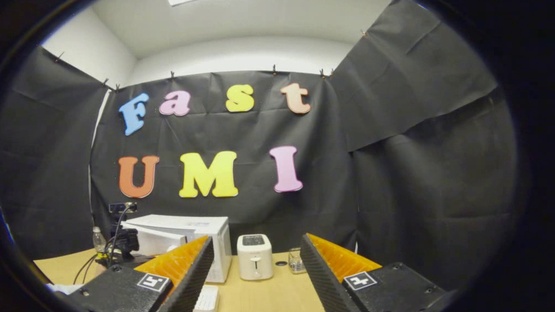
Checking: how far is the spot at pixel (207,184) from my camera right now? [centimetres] 97.3 cm
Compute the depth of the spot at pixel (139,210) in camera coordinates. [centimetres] 79.5 cm
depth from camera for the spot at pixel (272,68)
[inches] 52.4 in
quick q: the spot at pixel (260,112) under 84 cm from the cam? nope
